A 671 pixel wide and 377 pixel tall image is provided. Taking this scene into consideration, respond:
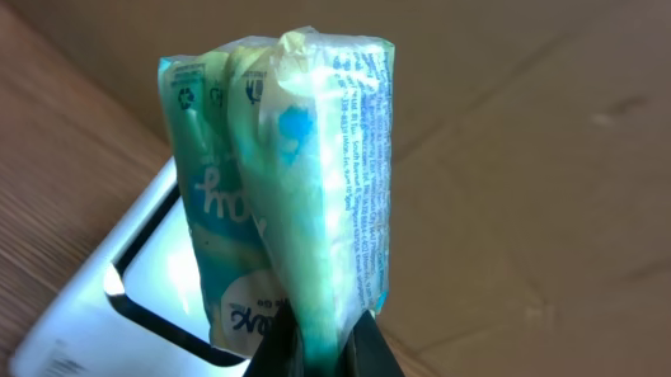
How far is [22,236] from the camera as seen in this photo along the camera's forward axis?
210mm

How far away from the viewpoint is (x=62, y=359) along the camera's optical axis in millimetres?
161

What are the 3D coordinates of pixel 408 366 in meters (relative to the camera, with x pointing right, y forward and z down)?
(0.058, 0.330, 0.141)

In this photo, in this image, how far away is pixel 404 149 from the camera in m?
0.243

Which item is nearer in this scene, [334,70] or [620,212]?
[334,70]

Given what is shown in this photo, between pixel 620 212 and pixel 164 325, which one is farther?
pixel 620 212

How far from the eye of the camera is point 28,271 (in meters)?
0.205

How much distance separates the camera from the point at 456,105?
217mm

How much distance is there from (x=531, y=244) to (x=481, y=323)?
0.085 m

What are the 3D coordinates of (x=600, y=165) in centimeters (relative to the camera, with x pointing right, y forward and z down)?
(13.5, 20.8, -1.2)

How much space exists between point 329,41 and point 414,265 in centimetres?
24.0

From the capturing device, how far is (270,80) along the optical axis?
2.80 inches

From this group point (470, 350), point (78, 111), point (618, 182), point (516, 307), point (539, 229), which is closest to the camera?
point (618, 182)

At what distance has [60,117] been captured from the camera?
0.252m

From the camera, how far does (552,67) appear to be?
0.190 m

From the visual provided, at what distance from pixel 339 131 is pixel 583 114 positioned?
0.172 m

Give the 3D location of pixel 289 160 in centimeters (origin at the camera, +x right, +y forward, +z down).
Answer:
(-0.8, 7.3, -0.5)

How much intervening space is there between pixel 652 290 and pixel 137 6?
1.161 feet

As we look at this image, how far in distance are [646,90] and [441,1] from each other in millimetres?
100

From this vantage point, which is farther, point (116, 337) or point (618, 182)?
point (618, 182)

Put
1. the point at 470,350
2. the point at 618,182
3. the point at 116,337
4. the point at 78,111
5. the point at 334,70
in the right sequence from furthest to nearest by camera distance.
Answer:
the point at 470,350, the point at 78,111, the point at 618,182, the point at 116,337, the point at 334,70

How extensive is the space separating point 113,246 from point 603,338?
0.297 metres

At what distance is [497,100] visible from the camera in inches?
8.17
